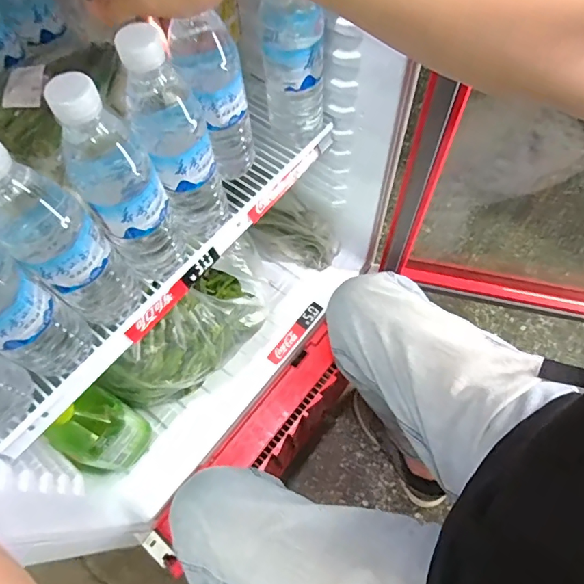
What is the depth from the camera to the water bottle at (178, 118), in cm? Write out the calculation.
Edge pixels: (120, 28), (220, 227)
Real size parallel to the image plane ≈ 20.2 cm
Apparent size = sqrt((220 - 120)^2 + (227 - 28)^2) = 223 px
Focal length ≈ 450 px
Depth = focal length * real size / apparent size = 450 * 20.2 / 223 = 40.8 cm
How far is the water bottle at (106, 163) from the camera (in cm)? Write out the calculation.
Edge pixels: (49, 82), (177, 269)
Real size parallel to the image plane ≈ 19.6 cm
Apparent size = sqrt((177 - 49)^2 + (269 - 82)^2) = 227 px
Depth = focal length * real size / apparent size = 450 * 19.6 / 227 = 38.9 cm
